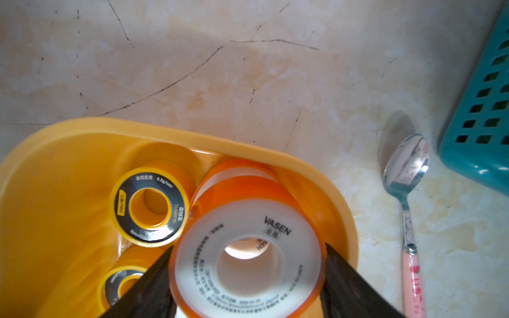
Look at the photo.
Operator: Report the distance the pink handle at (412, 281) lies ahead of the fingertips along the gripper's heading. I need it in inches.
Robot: Around 1.3 in to go.
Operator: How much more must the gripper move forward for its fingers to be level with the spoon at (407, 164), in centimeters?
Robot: Looks like 5.4 cm.
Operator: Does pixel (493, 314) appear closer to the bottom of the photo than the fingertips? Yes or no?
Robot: Yes.
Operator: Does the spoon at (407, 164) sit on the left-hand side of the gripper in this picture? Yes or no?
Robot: no
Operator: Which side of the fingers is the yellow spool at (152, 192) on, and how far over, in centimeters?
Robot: It's 7.3 cm to the left.
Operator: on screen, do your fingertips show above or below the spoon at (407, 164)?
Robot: In the image, the fingertips are below the spoon at (407, 164).
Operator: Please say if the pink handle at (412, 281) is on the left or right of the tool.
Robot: The pink handle at (412, 281)? right.
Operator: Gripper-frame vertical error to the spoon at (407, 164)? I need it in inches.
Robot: The gripper's vertical error to the spoon at (407, 164), expressed in its own frame, is 0.8 in up.
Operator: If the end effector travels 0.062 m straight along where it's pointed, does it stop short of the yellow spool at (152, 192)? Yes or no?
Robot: no
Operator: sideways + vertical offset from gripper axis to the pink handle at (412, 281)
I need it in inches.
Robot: Move the gripper 5.7 in to the right and 3.0 in down.
